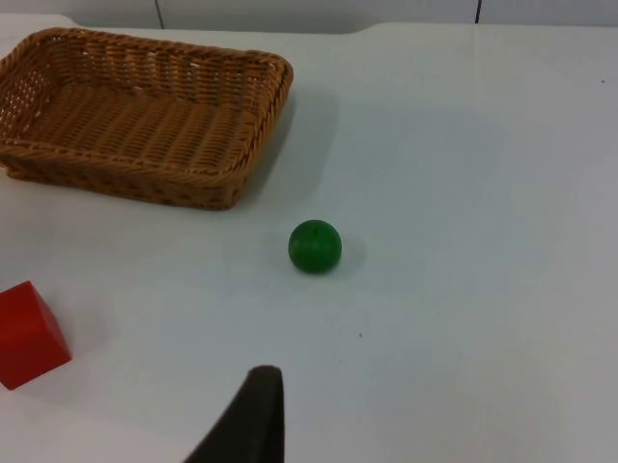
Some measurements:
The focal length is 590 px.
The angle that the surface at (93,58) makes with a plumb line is 19°.
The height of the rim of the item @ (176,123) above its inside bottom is 1.9 in.
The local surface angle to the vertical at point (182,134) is 89°.
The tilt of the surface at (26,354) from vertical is 4°.
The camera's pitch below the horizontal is 48°.
